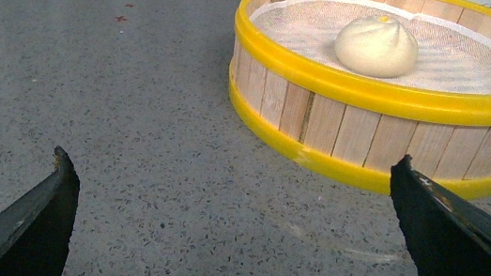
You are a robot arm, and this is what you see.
- How far am I from the steamer basket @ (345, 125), measured at the fingertips?
A: 194 mm
B: 124 mm
C: 79 mm
- B
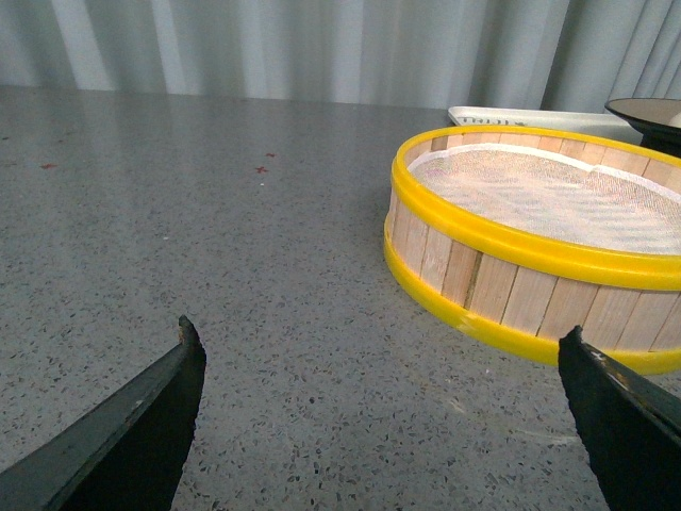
- How far am I from the steamer basket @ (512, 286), measured at the fingertips?
A: 63 mm
B: 128 mm
- B
